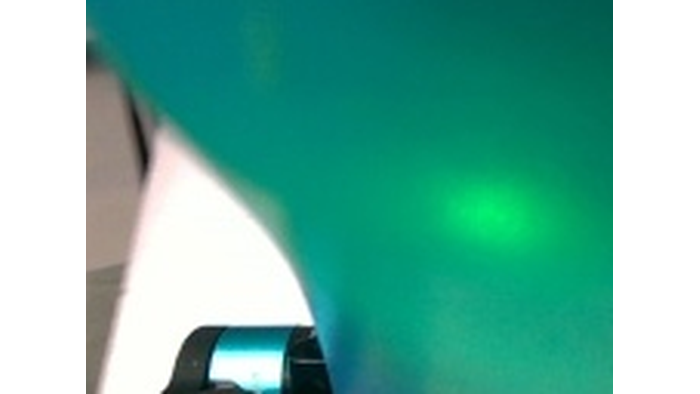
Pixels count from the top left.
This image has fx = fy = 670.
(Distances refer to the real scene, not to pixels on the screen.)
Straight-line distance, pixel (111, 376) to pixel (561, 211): 30cm.
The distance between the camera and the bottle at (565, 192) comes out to 5cm.
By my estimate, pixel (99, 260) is 142cm from the camera.
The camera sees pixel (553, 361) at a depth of 5cm.
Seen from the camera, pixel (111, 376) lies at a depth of 31cm.
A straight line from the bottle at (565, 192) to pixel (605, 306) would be 1cm long.
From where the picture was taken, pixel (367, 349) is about 6cm away.
